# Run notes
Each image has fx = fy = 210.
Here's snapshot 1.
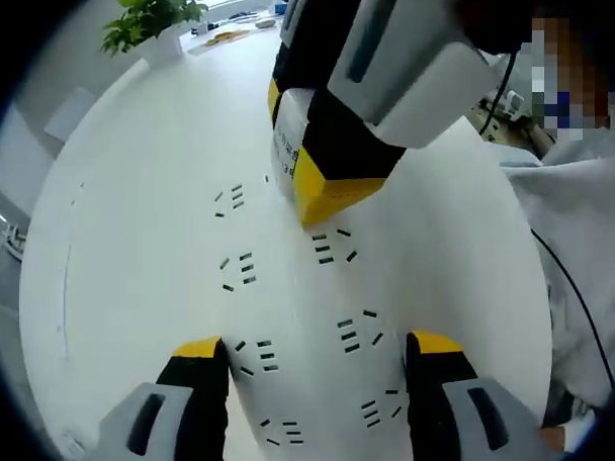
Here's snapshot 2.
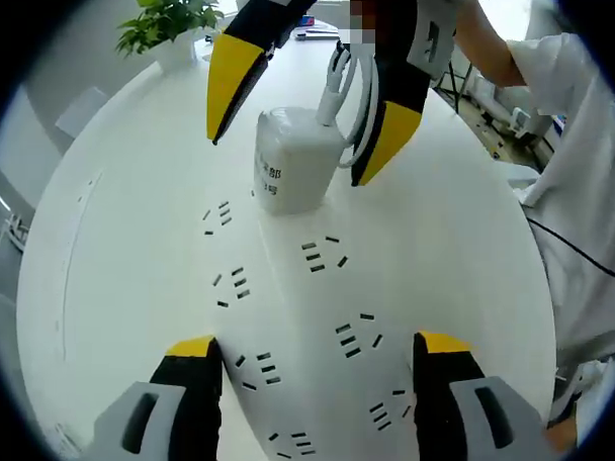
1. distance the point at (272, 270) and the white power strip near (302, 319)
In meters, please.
~0.035 m
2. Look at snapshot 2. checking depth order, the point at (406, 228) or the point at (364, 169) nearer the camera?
The point at (364, 169)
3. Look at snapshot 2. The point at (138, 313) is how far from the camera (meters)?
~0.120 m
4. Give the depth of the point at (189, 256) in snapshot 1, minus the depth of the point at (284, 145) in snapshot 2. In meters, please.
0.054 m
